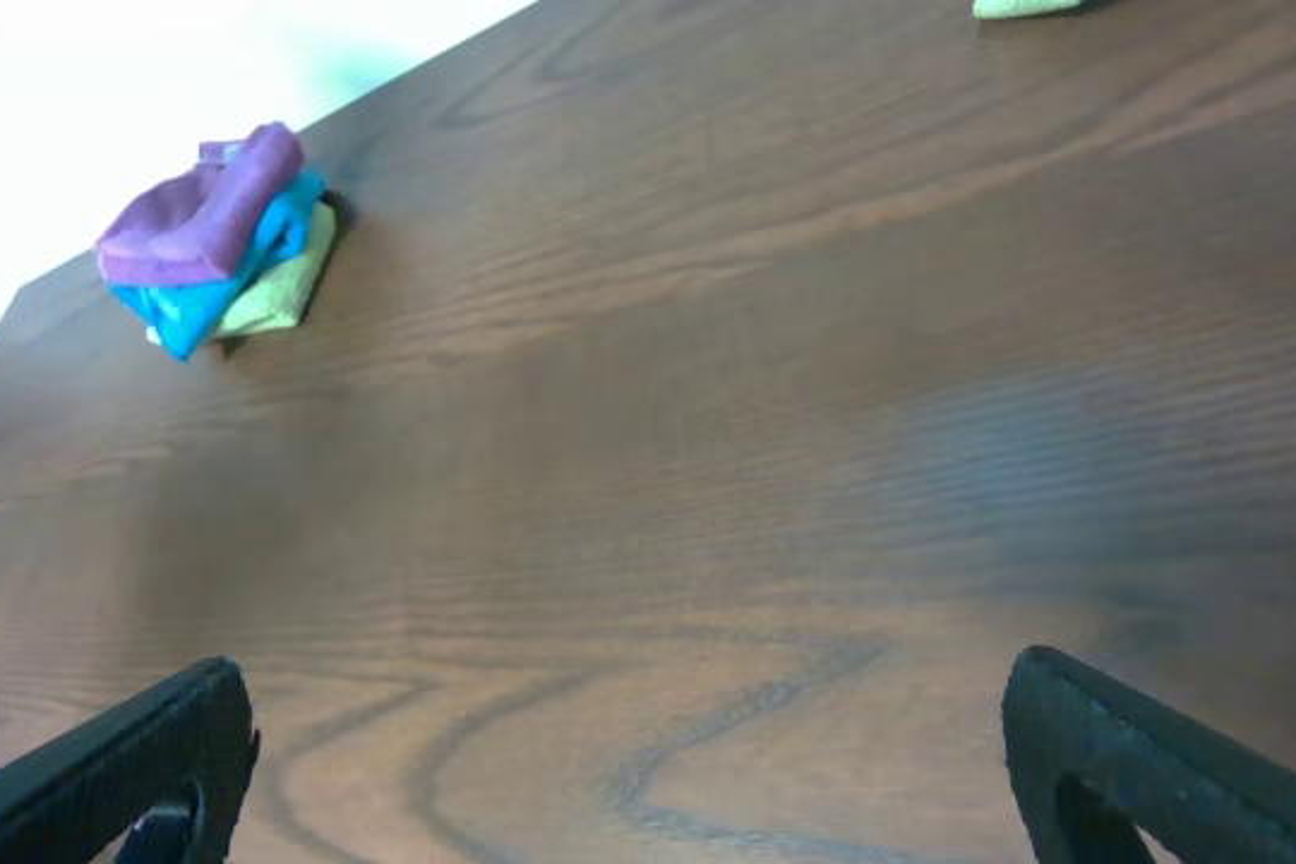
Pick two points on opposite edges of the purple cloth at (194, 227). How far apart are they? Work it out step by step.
Real size: about 15.8 cm
Edge pixels: (127, 282), (299, 143)
Apparent size = sqrt((299 - 127)^2 + (282 - 143)^2) = 221 px
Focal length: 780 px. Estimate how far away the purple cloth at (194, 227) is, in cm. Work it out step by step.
Depth = focal length * real size / apparent size = 780 * 15.8 / 221 = 55.8 cm
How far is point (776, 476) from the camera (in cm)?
30.6
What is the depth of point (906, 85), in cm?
36.9
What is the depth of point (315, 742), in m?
0.36
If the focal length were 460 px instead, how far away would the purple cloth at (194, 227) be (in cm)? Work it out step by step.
Depth = focal length * real size / apparent size = 460 * 15.8 / 221 = 32.9 cm
